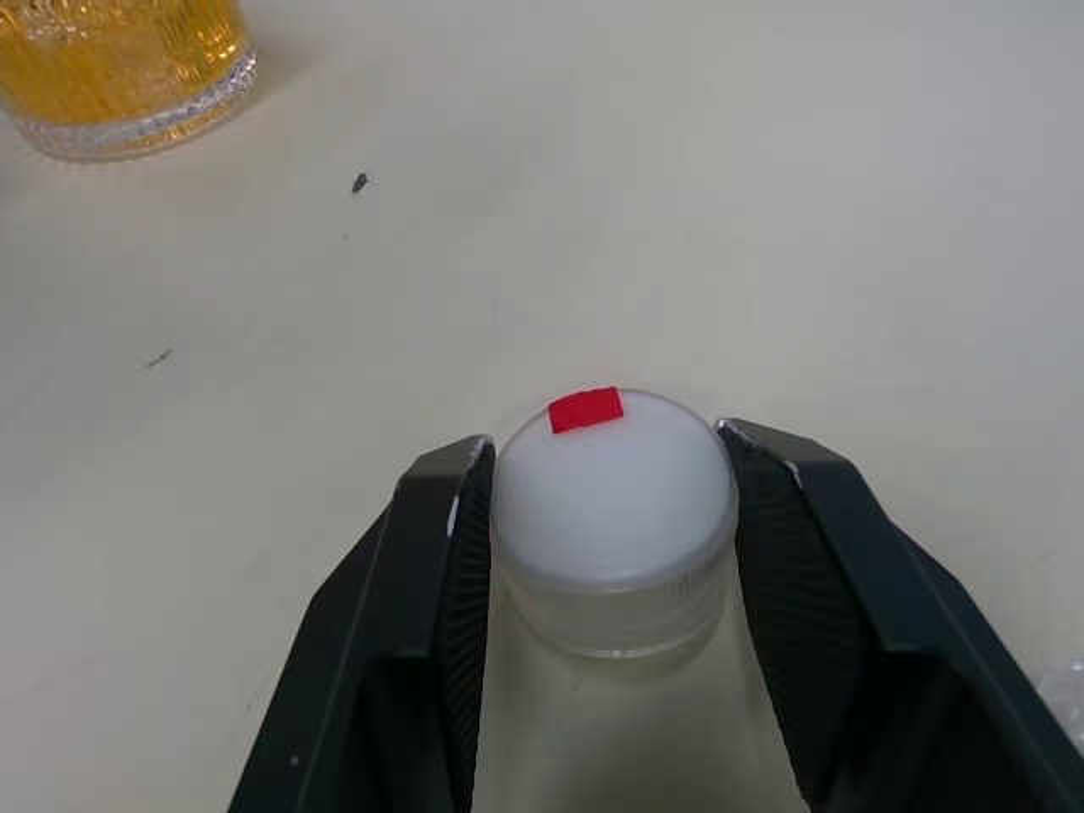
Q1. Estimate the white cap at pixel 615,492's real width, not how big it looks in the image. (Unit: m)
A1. Roughly 0.032 meters

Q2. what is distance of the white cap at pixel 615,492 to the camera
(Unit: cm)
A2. Roughly 8.6 centimeters

